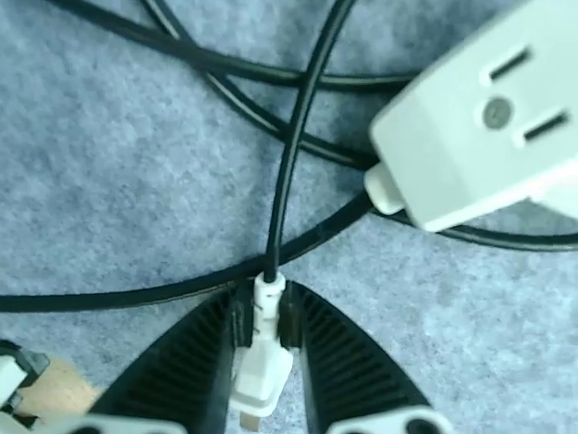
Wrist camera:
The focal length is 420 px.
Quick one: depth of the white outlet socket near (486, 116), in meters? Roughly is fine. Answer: 0.07 m
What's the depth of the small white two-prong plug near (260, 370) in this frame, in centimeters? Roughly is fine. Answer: 12 cm
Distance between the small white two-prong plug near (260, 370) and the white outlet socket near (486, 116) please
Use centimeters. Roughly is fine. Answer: 9 cm
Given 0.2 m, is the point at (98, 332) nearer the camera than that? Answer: Yes
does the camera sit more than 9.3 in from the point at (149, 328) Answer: No
